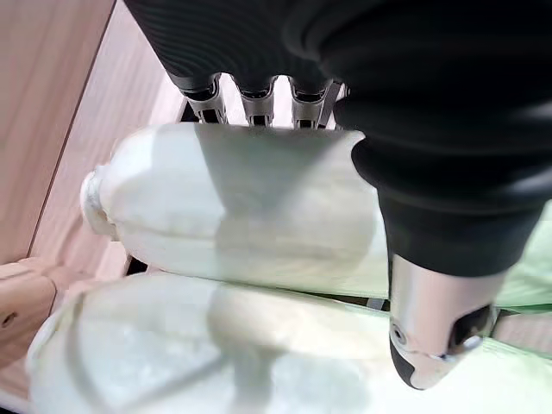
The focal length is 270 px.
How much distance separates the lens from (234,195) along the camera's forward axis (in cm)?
10.5

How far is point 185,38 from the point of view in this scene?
0.239 feet

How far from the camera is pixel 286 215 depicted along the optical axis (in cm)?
10.2

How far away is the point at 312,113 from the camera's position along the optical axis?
0.471 feet

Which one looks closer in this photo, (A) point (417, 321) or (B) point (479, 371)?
(A) point (417, 321)

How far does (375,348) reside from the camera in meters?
0.127

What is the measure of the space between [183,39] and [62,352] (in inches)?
4.85

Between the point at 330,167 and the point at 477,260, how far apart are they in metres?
0.055

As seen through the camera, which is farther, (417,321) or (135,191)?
(135,191)

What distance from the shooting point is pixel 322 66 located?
6.3 centimetres

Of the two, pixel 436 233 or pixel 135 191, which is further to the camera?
pixel 135 191

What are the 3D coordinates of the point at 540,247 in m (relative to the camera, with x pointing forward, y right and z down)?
(0.112, 0.107, 0.010)

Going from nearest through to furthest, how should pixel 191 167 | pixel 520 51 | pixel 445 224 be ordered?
pixel 520 51, pixel 445 224, pixel 191 167

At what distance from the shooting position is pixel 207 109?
0.128m

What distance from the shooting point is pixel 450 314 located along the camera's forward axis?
0.239ft

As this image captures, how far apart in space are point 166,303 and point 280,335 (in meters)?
0.056

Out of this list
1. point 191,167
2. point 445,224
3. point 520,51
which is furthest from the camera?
point 191,167

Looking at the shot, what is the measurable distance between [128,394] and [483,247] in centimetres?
13.2

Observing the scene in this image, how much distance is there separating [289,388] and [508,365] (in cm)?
10.9

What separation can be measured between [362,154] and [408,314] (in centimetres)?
4.9

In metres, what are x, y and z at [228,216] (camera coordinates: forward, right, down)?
(0.106, -0.021, -0.003)

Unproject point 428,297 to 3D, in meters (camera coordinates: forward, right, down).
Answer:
(0.073, 0.039, 0.020)

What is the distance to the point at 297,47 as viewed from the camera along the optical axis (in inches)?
2.50
